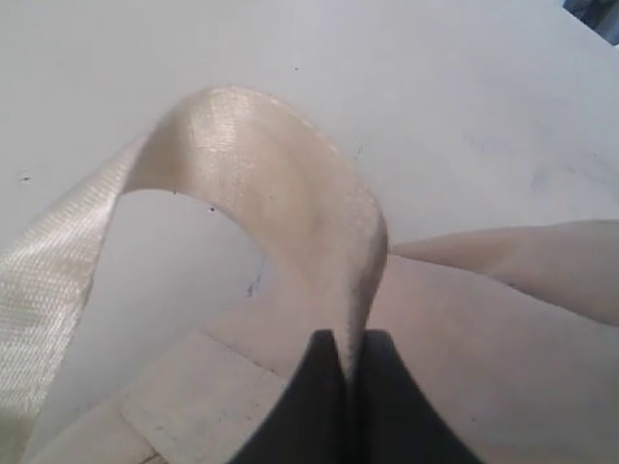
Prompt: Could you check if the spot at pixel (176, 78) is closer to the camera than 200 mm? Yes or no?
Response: No.

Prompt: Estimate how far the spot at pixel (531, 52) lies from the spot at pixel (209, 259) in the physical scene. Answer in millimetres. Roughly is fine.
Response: 352

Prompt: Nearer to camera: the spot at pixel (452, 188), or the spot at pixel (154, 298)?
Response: spot at pixel (154, 298)

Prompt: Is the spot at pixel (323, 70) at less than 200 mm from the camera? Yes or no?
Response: No.

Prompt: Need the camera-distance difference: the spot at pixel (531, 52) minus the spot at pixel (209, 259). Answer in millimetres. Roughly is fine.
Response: 179

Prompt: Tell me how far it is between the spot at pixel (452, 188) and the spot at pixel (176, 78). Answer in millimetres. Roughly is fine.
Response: 202

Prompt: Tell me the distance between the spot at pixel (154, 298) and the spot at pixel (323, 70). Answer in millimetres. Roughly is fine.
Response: 218

